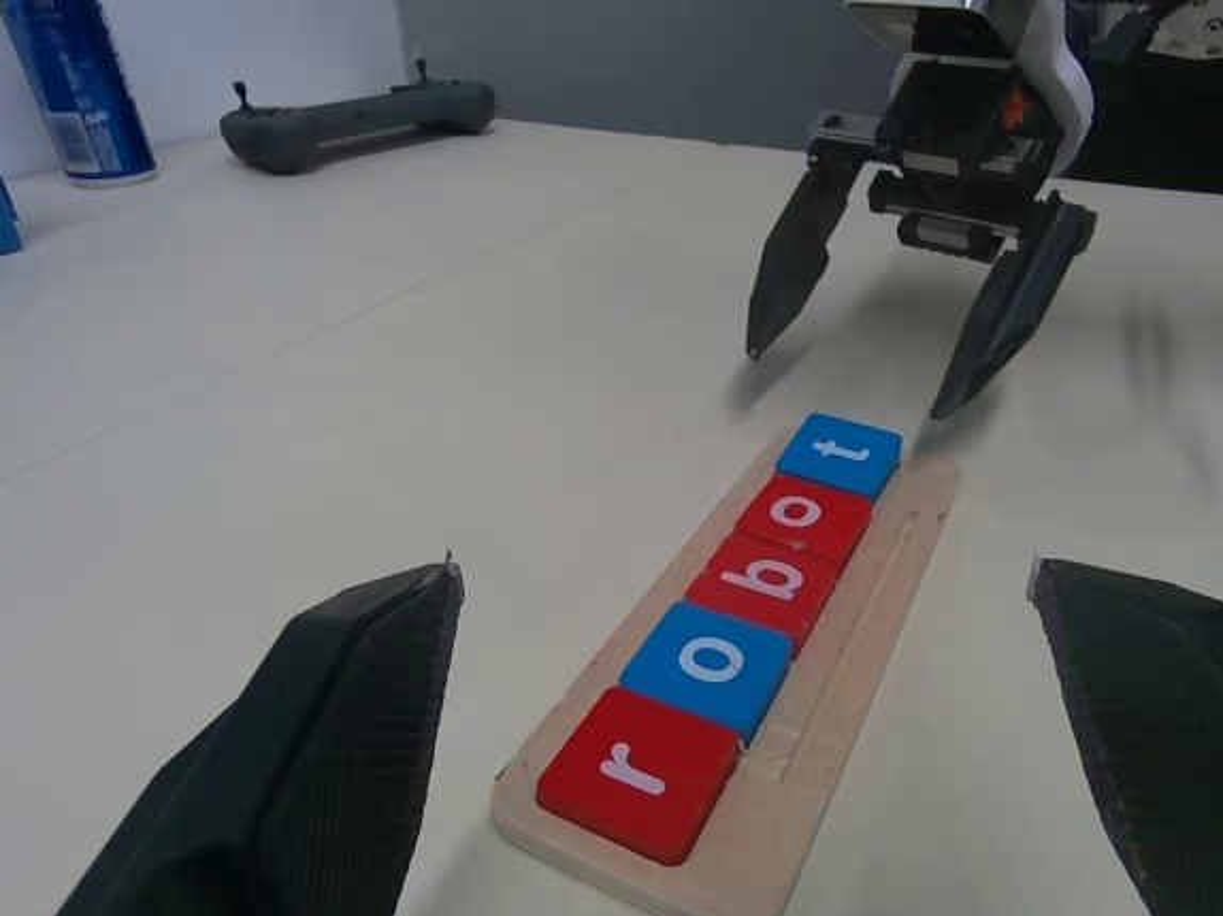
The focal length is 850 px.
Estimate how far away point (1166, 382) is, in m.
0.325
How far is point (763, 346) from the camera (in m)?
0.309
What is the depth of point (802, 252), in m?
0.310
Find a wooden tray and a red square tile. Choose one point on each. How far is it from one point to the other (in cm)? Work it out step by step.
Wooden tray: at (736, 882), depth ~ 15.0 cm
Red square tile: at (642, 772), depth ~ 16.3 cm
Offset across the image ~ 2.3 cm
Depth offset = 16.3 - 15.0 = 1.3 cm
Straight-line distance = sqrt(offset across the image**2 + depth offset**2) = sqrt(2.3**2 + 1.3**2) = 2.6 cm
